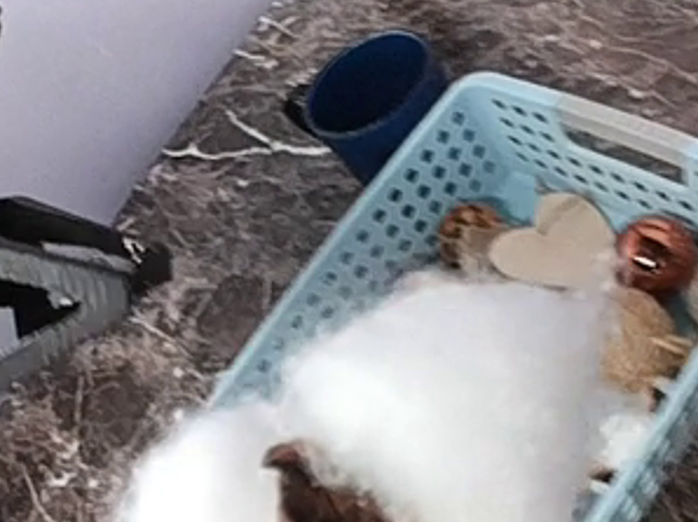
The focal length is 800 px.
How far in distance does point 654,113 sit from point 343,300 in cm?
23.0

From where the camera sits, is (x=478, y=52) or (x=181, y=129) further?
(x=181, y=129)

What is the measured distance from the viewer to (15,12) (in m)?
0.633

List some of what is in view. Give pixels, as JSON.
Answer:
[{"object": "cotton boll", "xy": [408, 464]}]

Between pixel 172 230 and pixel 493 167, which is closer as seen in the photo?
pixel 493 167

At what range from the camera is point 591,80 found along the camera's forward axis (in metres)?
0.519

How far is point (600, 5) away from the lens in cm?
55.2

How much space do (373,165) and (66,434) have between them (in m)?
0.320

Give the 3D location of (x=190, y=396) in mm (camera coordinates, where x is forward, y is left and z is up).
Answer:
(546, 111, -92)

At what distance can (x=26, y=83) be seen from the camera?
0.659 meters

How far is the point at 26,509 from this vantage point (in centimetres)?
57.8

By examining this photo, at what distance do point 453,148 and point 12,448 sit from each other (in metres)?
0.436

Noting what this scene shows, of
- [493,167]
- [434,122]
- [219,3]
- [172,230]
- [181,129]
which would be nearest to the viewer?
[434,122]

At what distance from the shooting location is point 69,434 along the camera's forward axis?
593 mm

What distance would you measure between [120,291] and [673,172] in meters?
0.273

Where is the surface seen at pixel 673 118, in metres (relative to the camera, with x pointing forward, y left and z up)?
(0.470, -0.200, 0.093)

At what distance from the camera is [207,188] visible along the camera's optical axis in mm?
657

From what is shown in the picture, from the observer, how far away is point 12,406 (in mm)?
651
